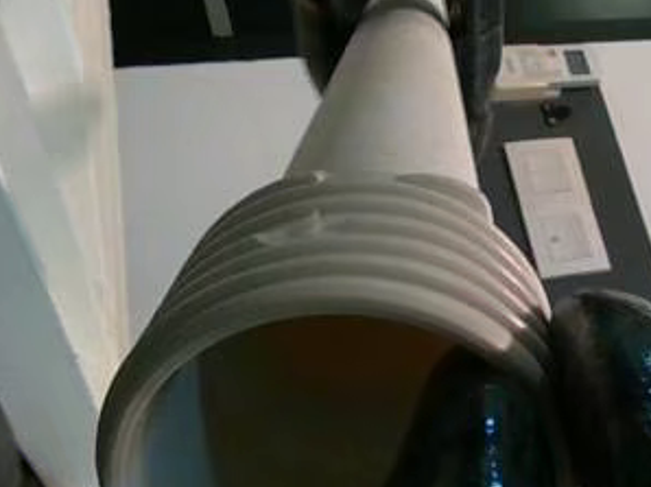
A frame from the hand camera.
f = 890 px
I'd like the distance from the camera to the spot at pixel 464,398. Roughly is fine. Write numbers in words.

seven centimetres

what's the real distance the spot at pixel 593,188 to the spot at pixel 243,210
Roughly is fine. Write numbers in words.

ninety-four centimetres

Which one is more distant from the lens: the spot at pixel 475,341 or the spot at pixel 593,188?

the spot at pixel 593,188

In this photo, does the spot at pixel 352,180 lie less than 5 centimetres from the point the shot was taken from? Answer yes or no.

no

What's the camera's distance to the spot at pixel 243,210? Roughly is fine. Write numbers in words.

ten centimetres

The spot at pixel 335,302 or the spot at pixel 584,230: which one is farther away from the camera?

the spot at pixel 584,230

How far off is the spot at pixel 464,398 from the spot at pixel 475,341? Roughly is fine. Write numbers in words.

one centimetre

